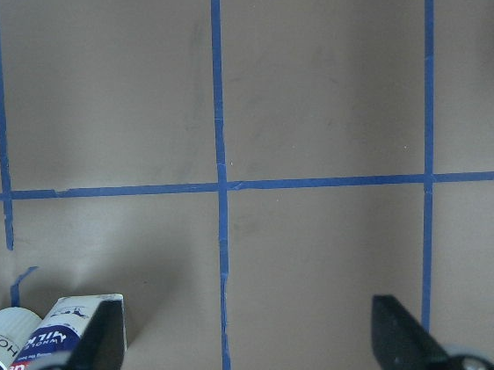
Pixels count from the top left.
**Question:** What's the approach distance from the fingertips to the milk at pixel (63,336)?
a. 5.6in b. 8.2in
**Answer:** b

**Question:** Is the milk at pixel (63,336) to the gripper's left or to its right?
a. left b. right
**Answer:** a

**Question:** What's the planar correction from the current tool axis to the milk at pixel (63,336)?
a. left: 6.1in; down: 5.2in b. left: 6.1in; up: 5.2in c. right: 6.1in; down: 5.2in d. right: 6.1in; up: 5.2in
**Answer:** a

